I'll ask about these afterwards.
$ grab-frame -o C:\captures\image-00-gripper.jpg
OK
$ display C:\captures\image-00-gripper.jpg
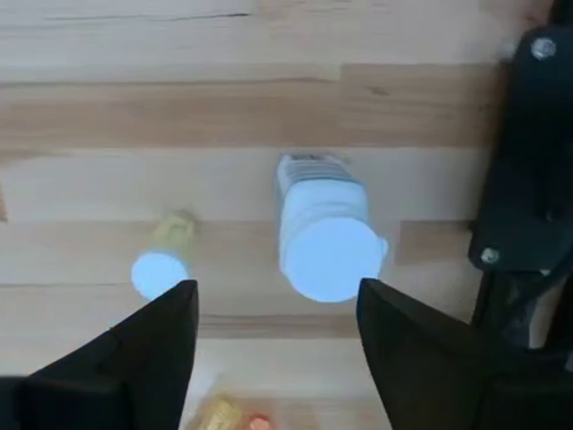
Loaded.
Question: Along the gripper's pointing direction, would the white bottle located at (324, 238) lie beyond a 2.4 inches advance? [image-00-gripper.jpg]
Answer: No

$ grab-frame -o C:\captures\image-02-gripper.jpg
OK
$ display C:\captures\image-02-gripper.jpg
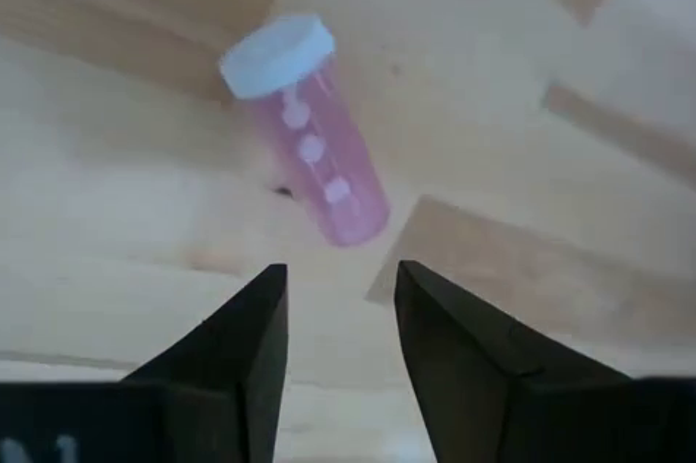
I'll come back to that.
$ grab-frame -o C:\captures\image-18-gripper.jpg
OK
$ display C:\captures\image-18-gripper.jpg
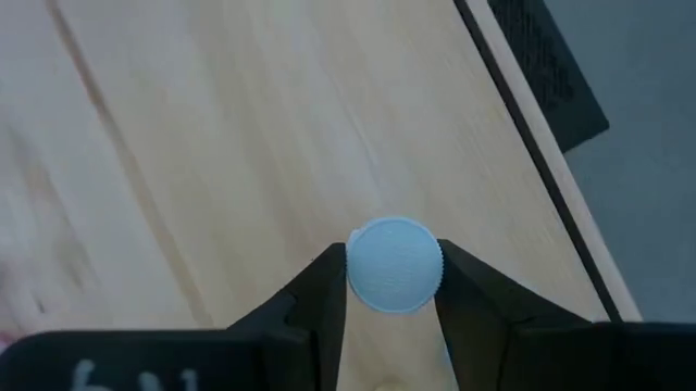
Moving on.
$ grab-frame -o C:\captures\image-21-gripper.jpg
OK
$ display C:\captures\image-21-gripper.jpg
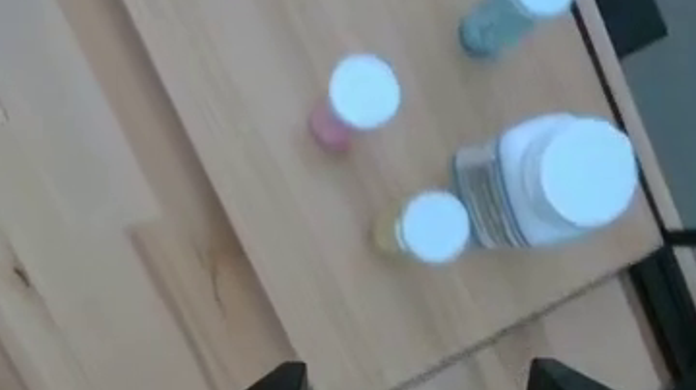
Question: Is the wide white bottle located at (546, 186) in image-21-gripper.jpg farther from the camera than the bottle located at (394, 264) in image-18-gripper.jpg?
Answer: Yes

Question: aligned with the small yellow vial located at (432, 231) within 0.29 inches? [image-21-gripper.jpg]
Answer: No

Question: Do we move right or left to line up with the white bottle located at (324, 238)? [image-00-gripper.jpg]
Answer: Right

